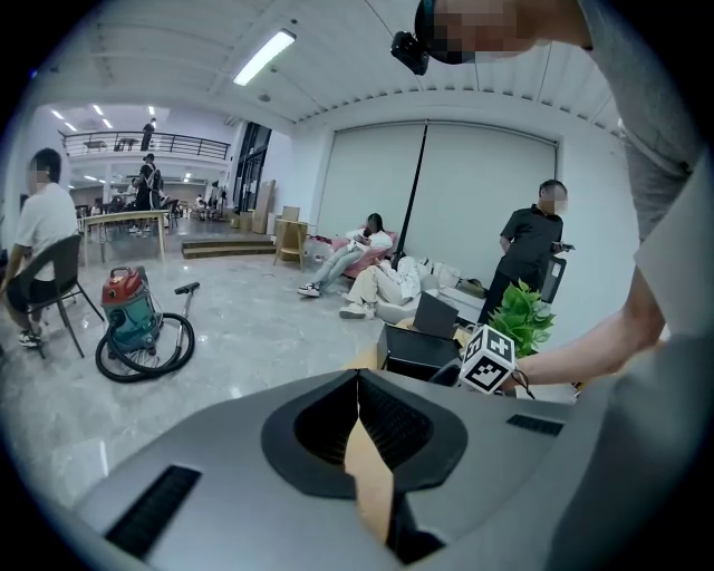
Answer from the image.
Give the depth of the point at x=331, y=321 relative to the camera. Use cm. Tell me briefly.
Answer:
The distance from the camera to the point at x=331, y=321 is 142.0 centimetres.
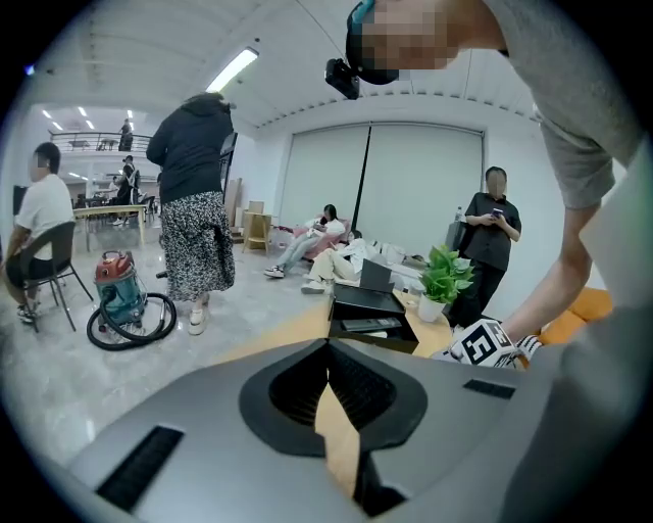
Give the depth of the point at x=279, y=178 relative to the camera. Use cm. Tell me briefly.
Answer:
The distance from the camera to the point at x=279, y=178 is 297.0 centimetres.
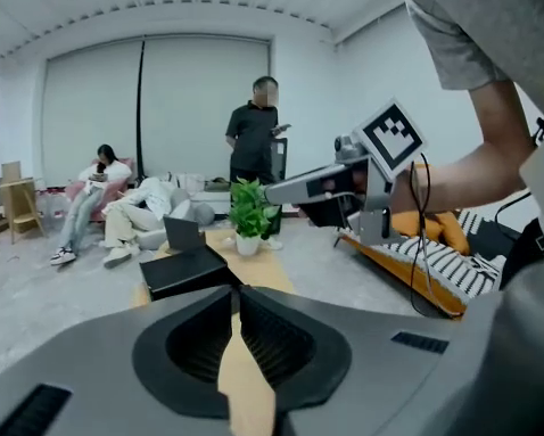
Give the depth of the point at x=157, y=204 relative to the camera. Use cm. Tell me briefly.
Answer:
The distance from the camera to the point at x=157, y=204 is 139.0 centimetres.
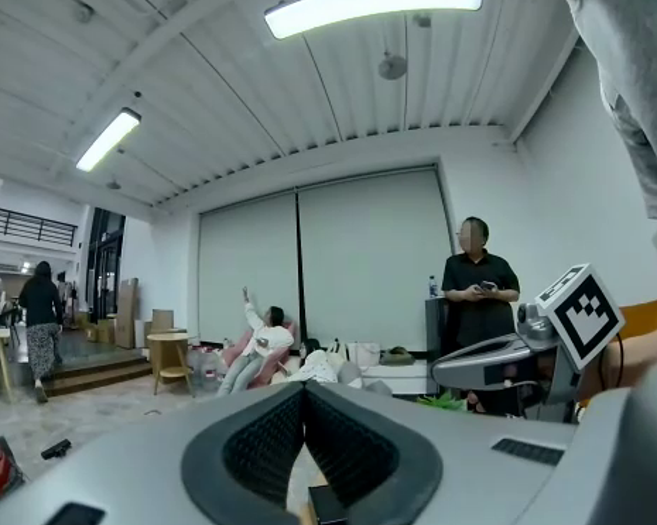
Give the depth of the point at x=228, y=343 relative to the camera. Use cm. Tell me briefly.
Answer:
The distance from the camera to the point at x=228, y=343 is 251.7 centimetres.
